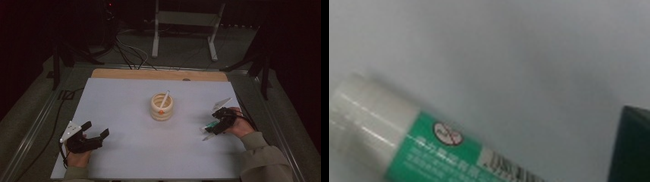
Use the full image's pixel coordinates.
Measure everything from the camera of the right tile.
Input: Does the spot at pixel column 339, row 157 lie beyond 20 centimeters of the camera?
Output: nope
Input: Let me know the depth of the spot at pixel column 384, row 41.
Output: about 14.3 centimeters
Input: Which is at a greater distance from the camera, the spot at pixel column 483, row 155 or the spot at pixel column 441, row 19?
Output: the spot at pixel column 441, row 19
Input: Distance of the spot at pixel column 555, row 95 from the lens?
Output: about 15.1 centimeters
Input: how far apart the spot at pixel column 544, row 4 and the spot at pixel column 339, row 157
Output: about 9.5 centimeters
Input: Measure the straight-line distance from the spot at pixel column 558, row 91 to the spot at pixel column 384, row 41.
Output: about 6.6 centimeters
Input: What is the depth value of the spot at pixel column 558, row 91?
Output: about 15.2 centimeters
